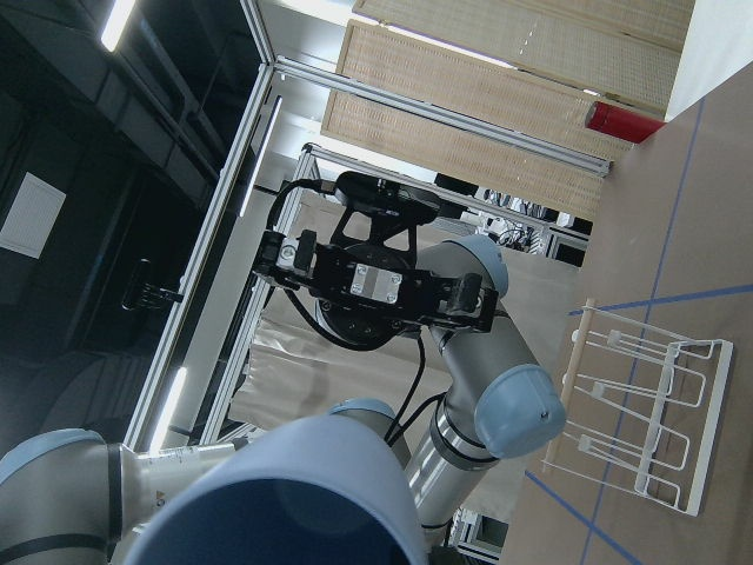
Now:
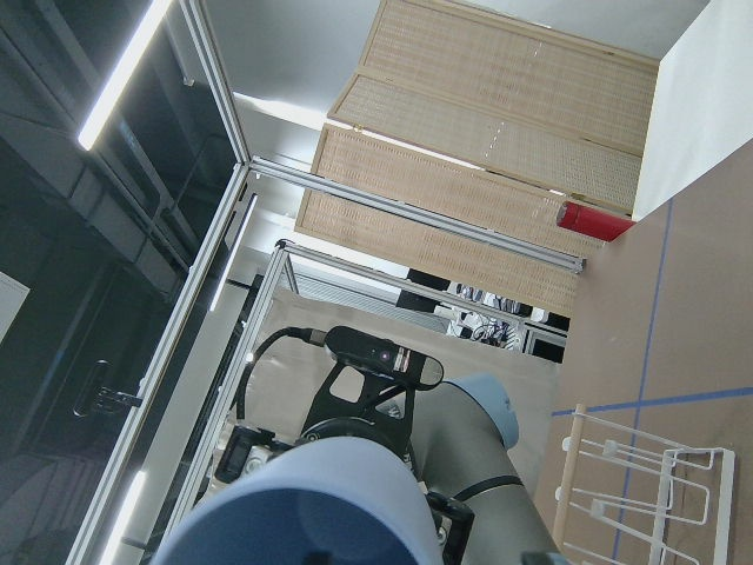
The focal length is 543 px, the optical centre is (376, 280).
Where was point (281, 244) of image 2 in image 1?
[308, 147]
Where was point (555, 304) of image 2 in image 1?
[580, 208]
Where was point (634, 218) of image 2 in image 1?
[666, 118]
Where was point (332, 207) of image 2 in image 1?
[358, 109]
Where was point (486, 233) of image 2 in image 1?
[514, 136]
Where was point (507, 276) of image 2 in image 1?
[534, 179]
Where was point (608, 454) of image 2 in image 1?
[613, 344]
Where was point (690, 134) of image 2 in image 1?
[733, 27]
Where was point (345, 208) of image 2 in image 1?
[371, 110]
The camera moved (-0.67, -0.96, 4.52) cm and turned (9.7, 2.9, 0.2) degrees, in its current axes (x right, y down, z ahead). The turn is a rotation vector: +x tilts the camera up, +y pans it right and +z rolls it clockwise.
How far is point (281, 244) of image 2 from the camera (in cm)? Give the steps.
In image 1: (308, 147)
Lens distortion: small
Corrected for the turn = (308, 147) rotated by (-9.7, -2.9, -0.2) degrees = (282, 241)
Parallax in y = 241 - 244 = -3 px, too small to triangulate
Depth by eye ≈ 198.9 cm
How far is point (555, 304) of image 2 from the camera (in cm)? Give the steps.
In image 1: (580, 208)
Lens distortion: small
Corrected for the turn = (580, 208) rotated by (-9.7, -2.9, -0.2) degrees = (548, 300)
Parallax in x = 548 - 555 = -7 px, too small to triangulate
Depth by eye ≈ 184.1 cm
